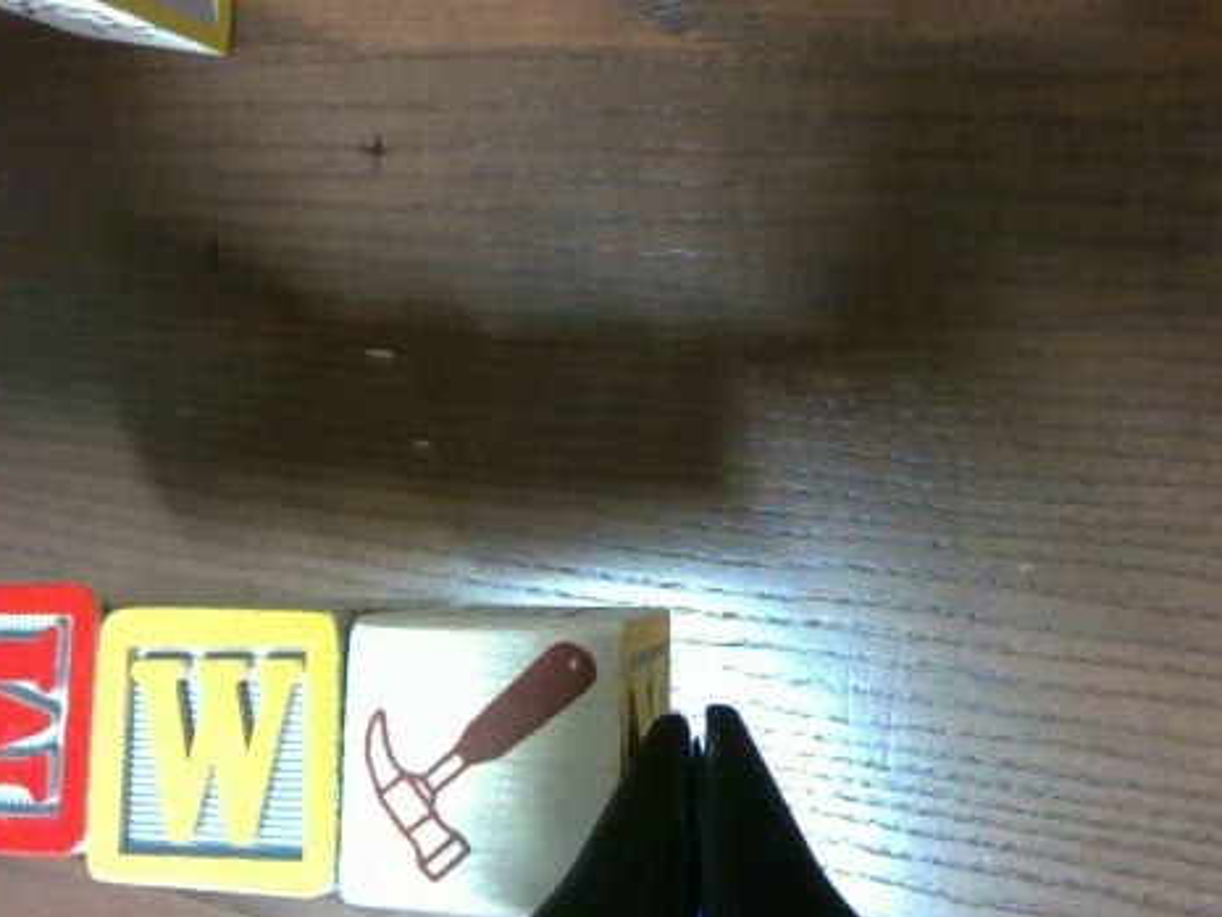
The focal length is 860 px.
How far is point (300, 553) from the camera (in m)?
0.17
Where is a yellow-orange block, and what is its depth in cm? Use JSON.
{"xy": [216, 734], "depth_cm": 8.8}
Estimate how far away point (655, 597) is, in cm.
15.2
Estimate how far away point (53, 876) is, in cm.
19.5
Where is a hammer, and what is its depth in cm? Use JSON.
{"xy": [561, 673], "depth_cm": 8.4}
